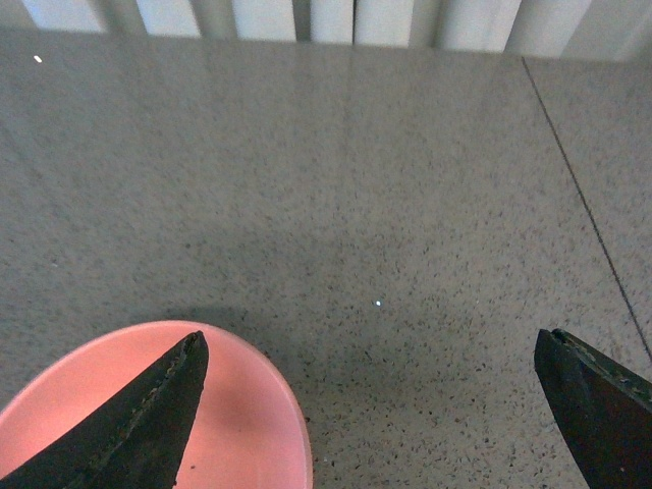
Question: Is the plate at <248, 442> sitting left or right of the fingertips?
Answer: left

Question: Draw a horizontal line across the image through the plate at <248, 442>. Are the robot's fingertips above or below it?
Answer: above

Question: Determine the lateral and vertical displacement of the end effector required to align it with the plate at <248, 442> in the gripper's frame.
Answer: left: 5.1 cm and down: 13.1 cm

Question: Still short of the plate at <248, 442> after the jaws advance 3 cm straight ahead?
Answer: yes

